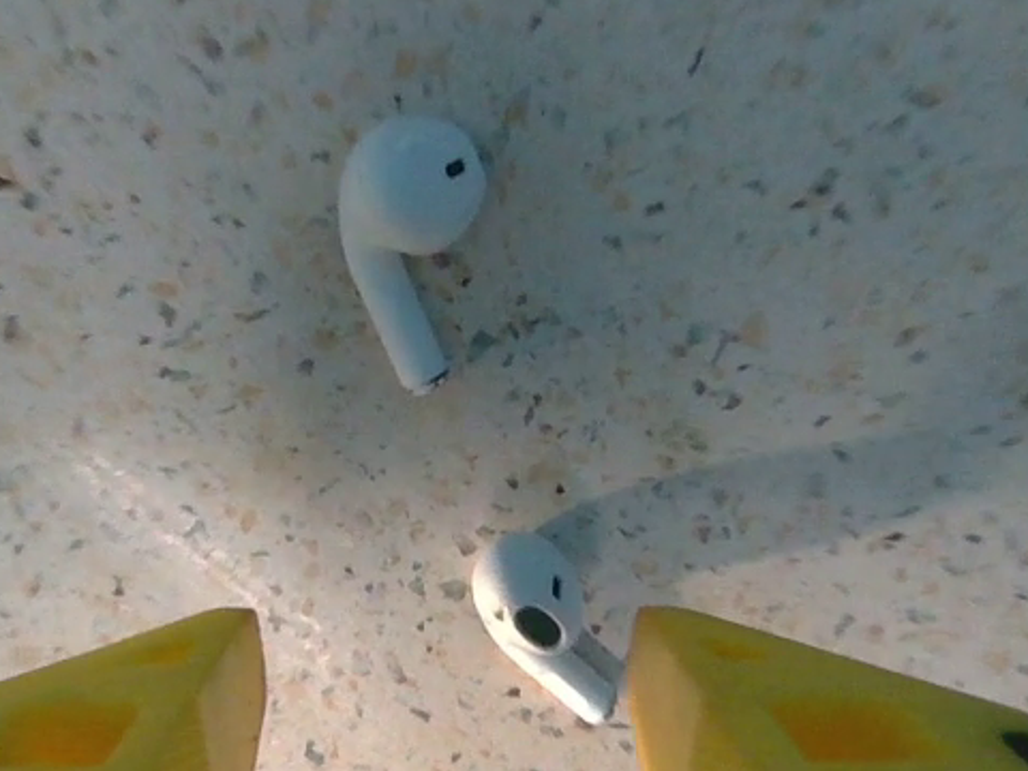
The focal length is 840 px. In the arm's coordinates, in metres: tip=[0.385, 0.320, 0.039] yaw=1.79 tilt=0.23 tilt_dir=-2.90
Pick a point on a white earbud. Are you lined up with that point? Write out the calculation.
White earbud: pixel (414, 180)
Going straight down, the gripper lands at: (446, 551)
Gap right in the picture ≈ -0.002 m
Gap up in the picture ≈ 0.051 m
Picture right, in the arm's axes = (cos(yaw), sin(yaw)) = (cos(1.79), sin(1.79)) = (-0.217, 0.976)
Picture up, in the arm's axes = (-sin(yaw), cos(yaw)) = (-0.976, -0.217)
Move = gap right × picture right + gap up × picture up = -0.002 × (-0.217, 0.976) + 0.051 × (-0.976, -0.217) = (-0.049, -0.013) m
New position = tip + move = (0.385, 0.320) + (-0.049, -0.013) = (0.336, 0.307) m
Distance to move = √((-0.049)² + (-0.013)²) = 0.051 m
Lined up (within 0.02 m)? 0.051 ≥ 0.02, so no
